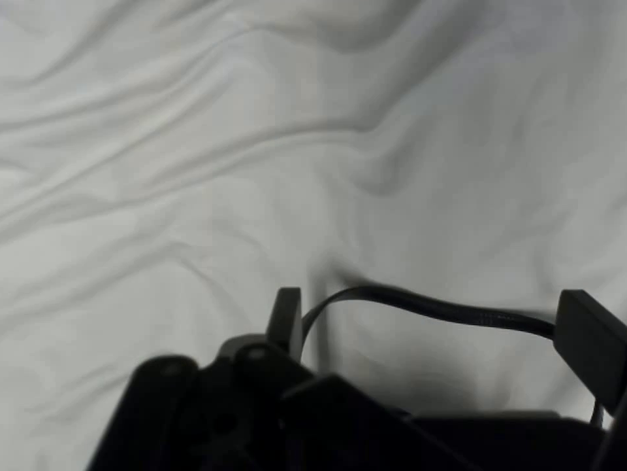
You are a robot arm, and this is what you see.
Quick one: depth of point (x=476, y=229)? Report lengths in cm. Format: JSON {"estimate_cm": 33.8}
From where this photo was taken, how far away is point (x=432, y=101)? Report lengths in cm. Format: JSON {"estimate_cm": 31.1}
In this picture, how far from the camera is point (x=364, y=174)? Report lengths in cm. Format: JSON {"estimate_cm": 33.4}
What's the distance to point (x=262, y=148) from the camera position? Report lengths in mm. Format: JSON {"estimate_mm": 336}
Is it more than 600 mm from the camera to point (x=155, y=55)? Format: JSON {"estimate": false}
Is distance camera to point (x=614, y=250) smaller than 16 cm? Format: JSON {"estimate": false}
